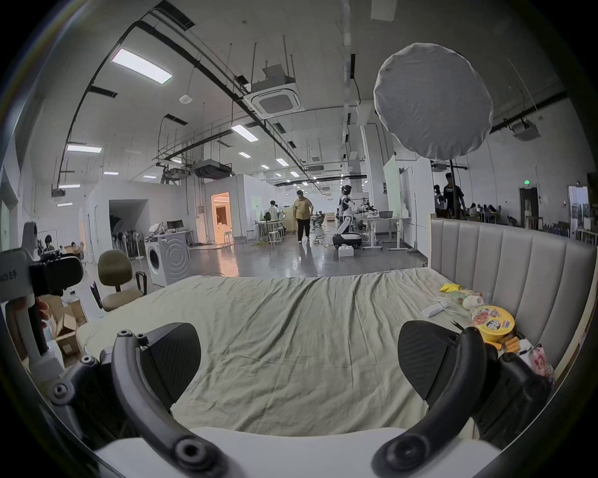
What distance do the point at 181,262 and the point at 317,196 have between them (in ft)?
19.786

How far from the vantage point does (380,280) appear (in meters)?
0.991

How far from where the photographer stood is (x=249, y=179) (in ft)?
24.106

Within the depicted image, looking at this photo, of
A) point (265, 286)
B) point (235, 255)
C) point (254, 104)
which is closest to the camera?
point (265, 286)

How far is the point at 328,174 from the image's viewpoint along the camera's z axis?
741.8 centimetres

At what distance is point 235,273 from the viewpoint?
318.3cm

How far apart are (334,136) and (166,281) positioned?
8179mm

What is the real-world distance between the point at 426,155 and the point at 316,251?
3.569m

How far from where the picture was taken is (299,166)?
24.655ft

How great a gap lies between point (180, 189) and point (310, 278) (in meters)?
8.136

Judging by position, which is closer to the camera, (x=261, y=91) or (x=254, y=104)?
(x=261, y=91)

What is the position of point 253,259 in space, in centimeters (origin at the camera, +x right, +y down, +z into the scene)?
(-110.7, 49.5, 416.3)

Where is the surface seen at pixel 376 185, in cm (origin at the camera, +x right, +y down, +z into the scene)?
(253.8, -177.1, 531.8)

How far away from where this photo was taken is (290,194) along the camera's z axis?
299.10 inches

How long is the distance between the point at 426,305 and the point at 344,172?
7.424 m

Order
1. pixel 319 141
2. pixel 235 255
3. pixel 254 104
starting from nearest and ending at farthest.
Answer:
pixel 254 104 < pixel 235 255 < pixel 319 141

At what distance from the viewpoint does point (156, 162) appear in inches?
205.15

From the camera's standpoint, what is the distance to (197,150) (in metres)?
6.382

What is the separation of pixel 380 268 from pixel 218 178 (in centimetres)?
733.0

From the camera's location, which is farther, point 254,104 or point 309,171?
point 309,171

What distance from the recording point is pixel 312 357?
0.464 m

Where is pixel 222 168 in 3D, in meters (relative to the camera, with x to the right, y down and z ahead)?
(-3.199, -2.942, 6.571)

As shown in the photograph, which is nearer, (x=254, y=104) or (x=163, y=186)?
(x=254, y=104)
